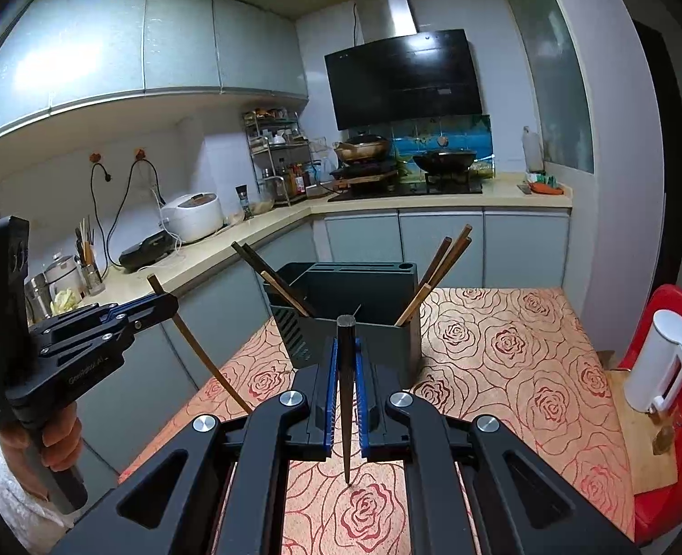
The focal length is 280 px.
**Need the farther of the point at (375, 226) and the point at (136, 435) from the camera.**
The point at (375, 226).

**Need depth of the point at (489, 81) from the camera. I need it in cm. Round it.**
Around 110 cm.

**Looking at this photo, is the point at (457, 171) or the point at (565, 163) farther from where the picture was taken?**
The point at (457, 171).

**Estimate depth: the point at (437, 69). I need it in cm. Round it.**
Around 111 cm.

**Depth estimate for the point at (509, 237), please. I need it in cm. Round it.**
Around 98 cm.

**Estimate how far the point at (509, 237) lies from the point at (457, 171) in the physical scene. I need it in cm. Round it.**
Around 43 cm.

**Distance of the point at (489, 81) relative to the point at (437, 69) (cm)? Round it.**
Around 31 cm.

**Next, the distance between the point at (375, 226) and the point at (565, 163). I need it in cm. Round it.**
Around 93 cm.

